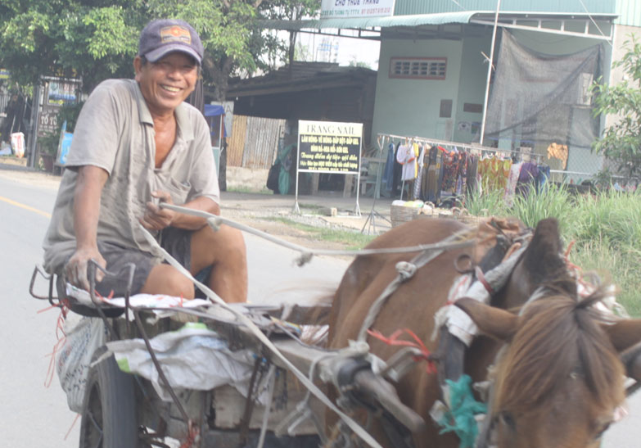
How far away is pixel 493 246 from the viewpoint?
2922 millimetres

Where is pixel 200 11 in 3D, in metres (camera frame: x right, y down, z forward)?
(-2.60, -4.60, 22.26)

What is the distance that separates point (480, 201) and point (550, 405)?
41.7ft

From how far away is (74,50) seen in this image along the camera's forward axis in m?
23.3

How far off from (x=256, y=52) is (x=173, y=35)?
2152 centimetres

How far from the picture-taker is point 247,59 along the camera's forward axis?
23.8 m

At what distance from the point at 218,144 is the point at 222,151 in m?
1.02

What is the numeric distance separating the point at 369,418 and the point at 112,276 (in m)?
1.30

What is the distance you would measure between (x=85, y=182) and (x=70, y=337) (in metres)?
0.88

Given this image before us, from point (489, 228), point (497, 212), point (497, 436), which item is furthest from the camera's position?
point (497, 212)

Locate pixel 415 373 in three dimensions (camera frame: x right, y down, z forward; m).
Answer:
(0.27, 0.42, 2.93)

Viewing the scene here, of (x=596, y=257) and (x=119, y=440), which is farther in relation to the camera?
(x=596, y=257)

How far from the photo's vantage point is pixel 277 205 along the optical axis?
20.7 meters

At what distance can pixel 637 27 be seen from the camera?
64.1ft

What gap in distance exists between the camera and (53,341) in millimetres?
7607

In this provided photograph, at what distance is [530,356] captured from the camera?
2.25 m

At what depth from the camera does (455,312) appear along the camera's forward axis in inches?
105

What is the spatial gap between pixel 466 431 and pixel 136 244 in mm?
2000

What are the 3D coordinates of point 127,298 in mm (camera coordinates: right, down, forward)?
(-648, 249, 3493)

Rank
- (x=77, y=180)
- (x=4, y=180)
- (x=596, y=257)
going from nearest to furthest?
(x=77, y=180) → (x=596, y=257) → (x=4, y=180)

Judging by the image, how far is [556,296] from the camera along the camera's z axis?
2.41m

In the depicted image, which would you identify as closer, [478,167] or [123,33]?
[478,167]

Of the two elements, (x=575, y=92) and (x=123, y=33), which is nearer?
(x=575, y=92)
